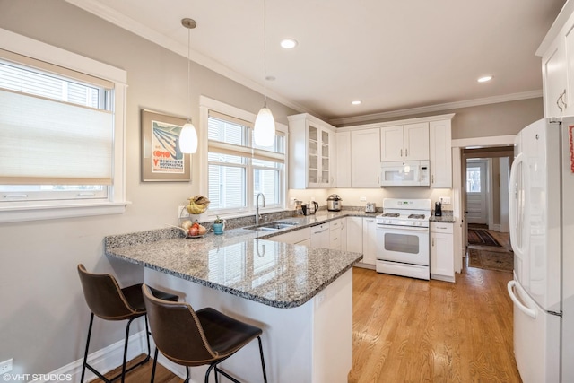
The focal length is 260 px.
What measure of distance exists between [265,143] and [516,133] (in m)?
3.99

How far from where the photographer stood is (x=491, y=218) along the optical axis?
25.3 feet

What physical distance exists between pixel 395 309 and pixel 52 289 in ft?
9.87

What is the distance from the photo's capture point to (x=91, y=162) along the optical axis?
6.07 feet

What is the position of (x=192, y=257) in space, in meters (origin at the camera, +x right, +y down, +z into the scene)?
(-0.62, 0.43, 1.72)

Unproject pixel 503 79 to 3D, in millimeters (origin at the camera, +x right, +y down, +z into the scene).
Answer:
(2628, -1360, 3215)

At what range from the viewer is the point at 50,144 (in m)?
1.67

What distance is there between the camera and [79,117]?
5.87 feet

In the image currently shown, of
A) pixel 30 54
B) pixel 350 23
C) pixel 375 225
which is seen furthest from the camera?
pixel 375 225

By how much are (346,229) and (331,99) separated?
6.91ft

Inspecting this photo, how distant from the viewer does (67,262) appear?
1761mm

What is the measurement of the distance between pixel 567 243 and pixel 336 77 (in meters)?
2.59

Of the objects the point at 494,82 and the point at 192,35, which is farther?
the point at 494,82

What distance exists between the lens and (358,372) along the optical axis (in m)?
1.92

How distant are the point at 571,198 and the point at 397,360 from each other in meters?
1.57

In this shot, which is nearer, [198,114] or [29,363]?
[29,363]

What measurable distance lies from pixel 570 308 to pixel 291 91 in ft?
11.0

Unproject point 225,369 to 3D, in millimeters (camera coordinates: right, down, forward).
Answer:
(-381, 1107, 1644)

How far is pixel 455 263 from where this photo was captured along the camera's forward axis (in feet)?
13.2

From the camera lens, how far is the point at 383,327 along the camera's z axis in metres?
2.52

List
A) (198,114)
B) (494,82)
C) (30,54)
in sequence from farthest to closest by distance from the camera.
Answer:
(494,82) → (198,114) → (30,54)

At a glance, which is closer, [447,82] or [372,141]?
[447,82]

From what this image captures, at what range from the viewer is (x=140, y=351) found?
216 cm
